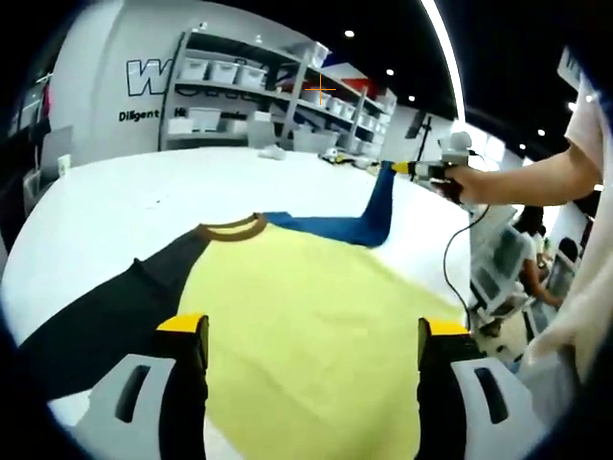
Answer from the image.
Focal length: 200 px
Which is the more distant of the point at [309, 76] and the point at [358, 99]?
point at [358, 99]

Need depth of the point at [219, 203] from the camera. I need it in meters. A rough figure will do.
0.4

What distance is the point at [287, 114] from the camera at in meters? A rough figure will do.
2.3

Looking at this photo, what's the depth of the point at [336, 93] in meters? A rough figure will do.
3.2

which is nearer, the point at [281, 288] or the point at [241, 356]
point at [241, 356]

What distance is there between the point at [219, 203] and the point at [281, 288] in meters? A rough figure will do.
0.3

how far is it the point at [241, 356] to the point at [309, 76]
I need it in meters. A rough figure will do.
3.4

